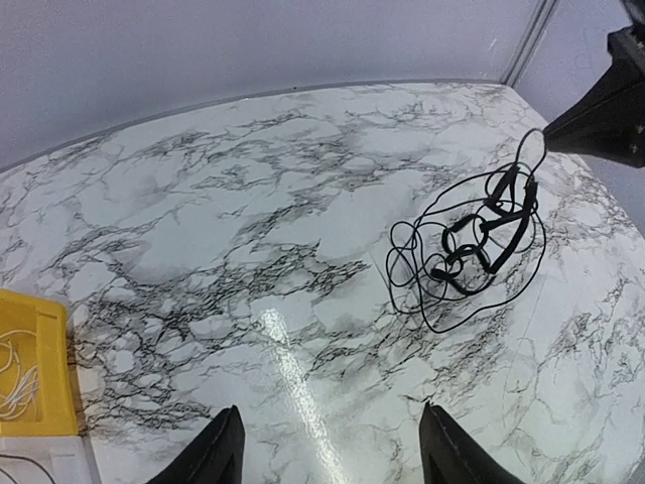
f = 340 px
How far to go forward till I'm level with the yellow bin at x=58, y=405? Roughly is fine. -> 2 inches.
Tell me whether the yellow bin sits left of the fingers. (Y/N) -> Y.
